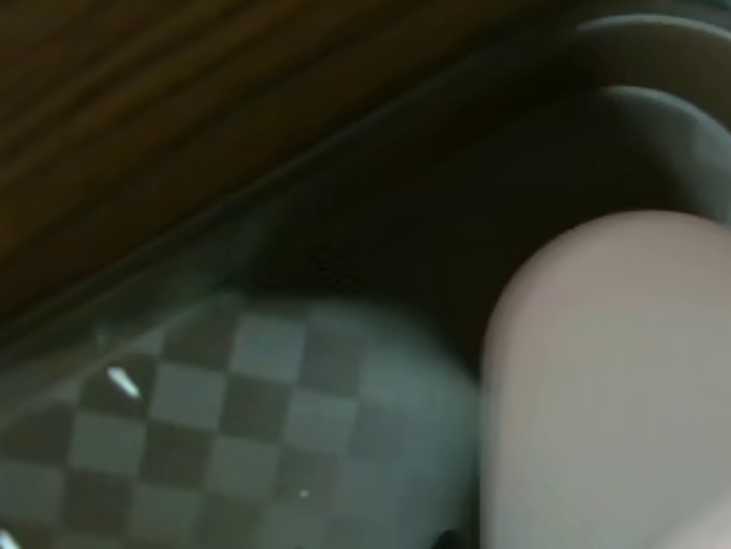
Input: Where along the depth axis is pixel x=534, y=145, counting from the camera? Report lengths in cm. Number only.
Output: 13.4
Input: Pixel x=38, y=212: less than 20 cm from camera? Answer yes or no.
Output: Yes
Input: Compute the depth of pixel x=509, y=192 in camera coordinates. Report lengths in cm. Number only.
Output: 13.6
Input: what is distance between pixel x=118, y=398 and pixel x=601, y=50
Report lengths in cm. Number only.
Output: 11.0
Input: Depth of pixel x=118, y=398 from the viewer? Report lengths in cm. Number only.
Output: 14.5
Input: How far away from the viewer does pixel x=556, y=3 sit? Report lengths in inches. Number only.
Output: 5.2
